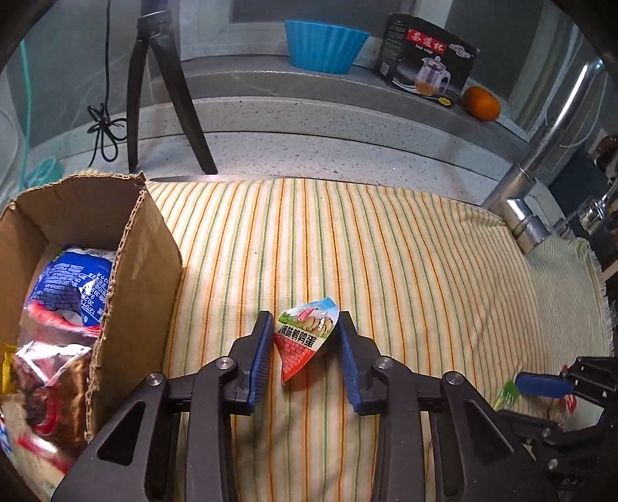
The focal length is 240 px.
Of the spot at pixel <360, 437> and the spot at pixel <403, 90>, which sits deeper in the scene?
spot at pixel <403, 90>
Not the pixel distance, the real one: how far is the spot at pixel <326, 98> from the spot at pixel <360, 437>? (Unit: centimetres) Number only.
33.5
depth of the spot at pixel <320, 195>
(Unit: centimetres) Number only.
18.6
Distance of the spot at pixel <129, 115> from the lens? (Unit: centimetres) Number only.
15.8
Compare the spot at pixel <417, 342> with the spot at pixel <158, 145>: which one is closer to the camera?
spot at pixel <417, 342>
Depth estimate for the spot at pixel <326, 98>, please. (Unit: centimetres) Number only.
25.3
